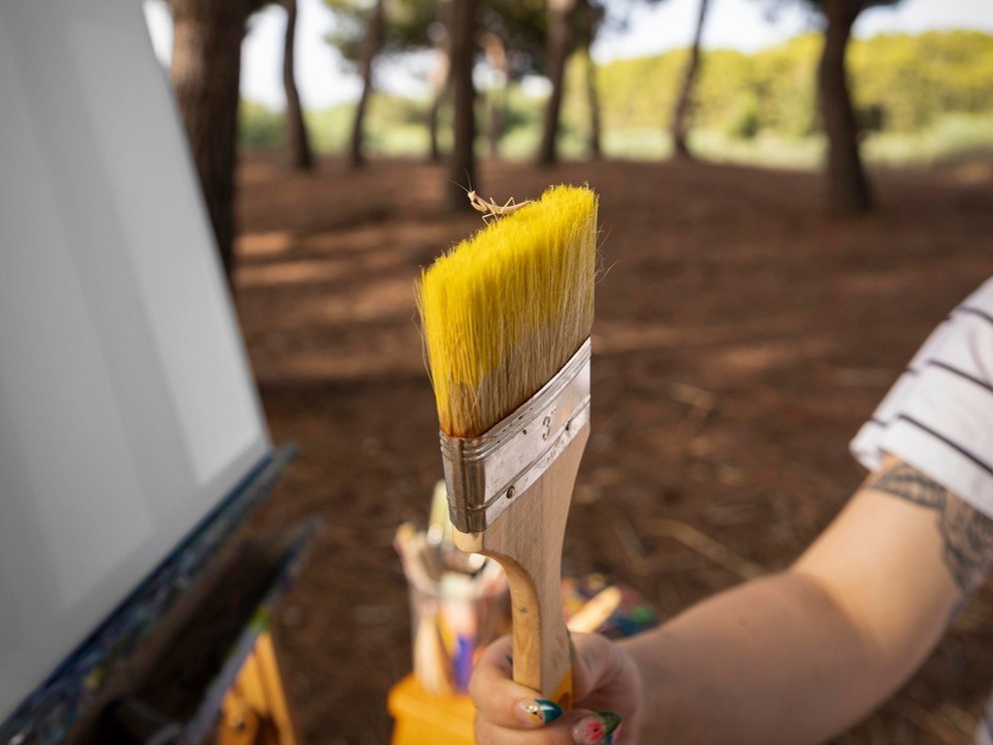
how far away is the metal ferrule @ (515, 448) from the camera in this shot
Round it. Write numbers in words. thirty-four centimetres
how far between the yellow bristles @ (509, 308) and the wooden brush handle @ (536, 572)
Round it. Write numbers in words. ten centimetres
If you measured the metal ferrule @ (515, 448) with a tape, what would you get along its longest side? Round it. Write numbers in words. eight centimetres
